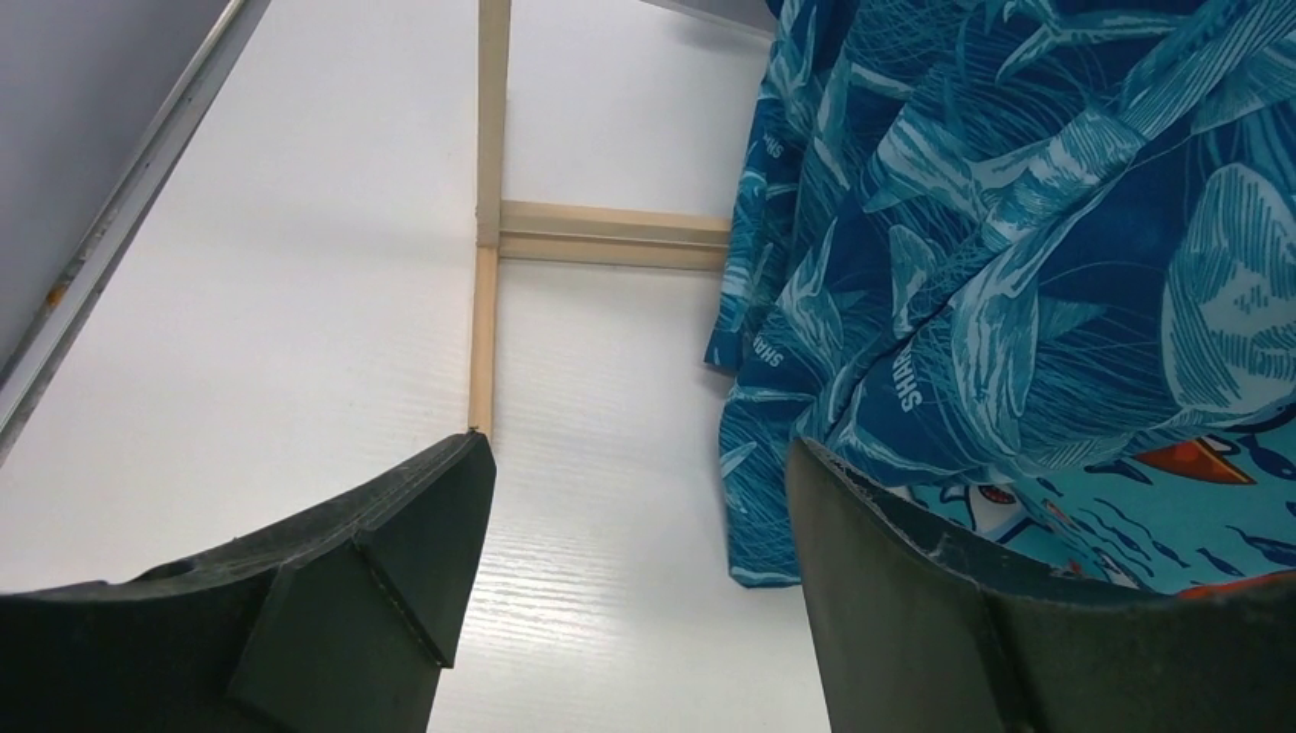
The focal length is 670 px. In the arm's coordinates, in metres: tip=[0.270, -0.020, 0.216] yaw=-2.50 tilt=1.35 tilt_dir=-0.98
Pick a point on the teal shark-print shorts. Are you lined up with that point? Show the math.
Teal shark-print shorts: at (992, 260)
Going straight down, the gripper lands at: (551, 587)
Gap right in the picture ≈ 0.091 m
Gap up in the picture ≈ 0.055 m
Picture right, in the arm's axes = (cos(yaw), sin(yaw)) = (cos(-2.50), sin(-2.50)) = (-0.801, -0.598)
Picture up, in the arm's axes = (-sin(yaw), cos(yaw)) = (0.598, -0.801)
Move = gap right × picture right + gap up × picture up = 0.091 × (-0.801, -0.598) + 0.055 × (0.598, -0.801) = (-0.040, -0.098) m
Target = tip + move = (0.270, -0.020) + (-0.040, -0.098) = (0.230, -0.118) m
Length of the move = √((-0.040)² + (-0.098)²) = 0.106 m
Lined up (within 0.02 m)? 0.106 ≥ 0.02, so no
